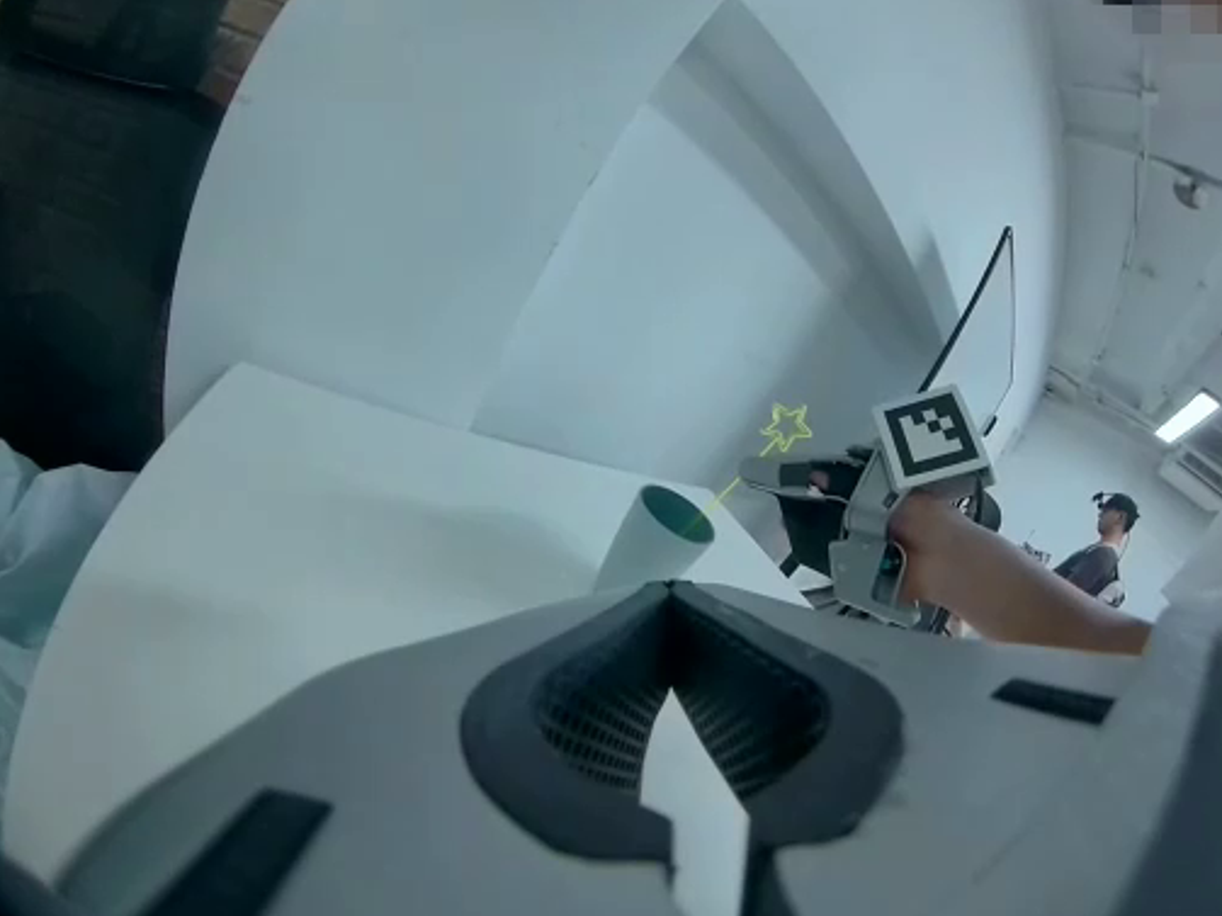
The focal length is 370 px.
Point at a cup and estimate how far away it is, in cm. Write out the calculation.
Pixel: (657, 538)
Endpoints: (618, 530), (690, 566)
Size in the image = sqrt((690 - 618)^2 + (566 - 530)^2) = 80 px
True size: about 6.9 cm
Distance = focal length * true size / size in the image = 370 * 6.9 / 80 = 31.9 cm
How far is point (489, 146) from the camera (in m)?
0.320
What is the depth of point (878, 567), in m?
0.213
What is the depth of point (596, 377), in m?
0.726
